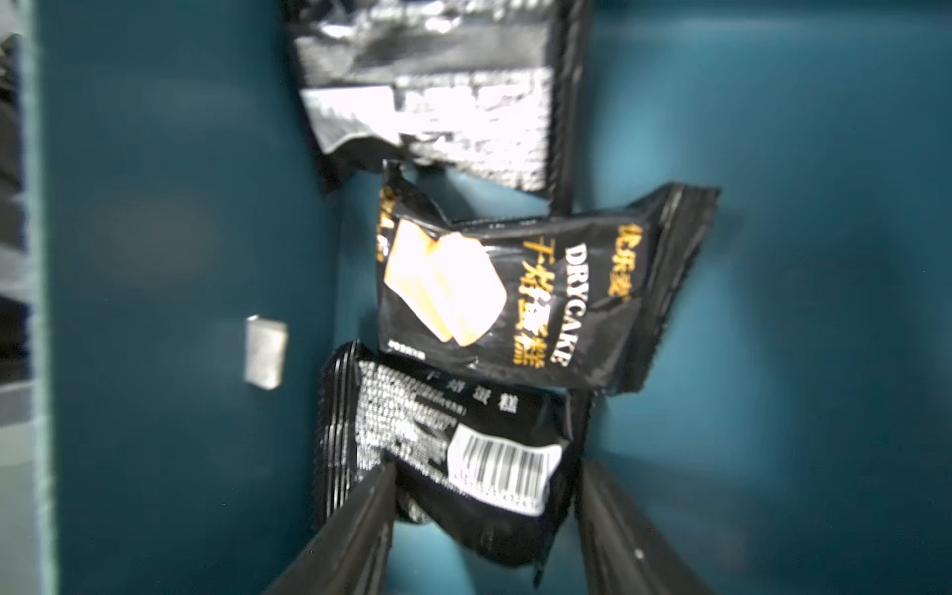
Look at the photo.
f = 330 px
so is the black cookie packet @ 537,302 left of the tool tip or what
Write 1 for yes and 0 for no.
0
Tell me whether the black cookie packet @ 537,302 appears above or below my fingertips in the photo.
The black cookie packet @ 537,302 appears above the fingertips in the photo.
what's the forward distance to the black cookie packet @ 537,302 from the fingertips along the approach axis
The black cookie packet @ 537,302 is 1.0 centimeters ahead.
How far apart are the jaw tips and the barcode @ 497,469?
Something like 1.5 centimeters.
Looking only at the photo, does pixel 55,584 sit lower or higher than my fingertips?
Pixel 55,584 is lower in the photo.
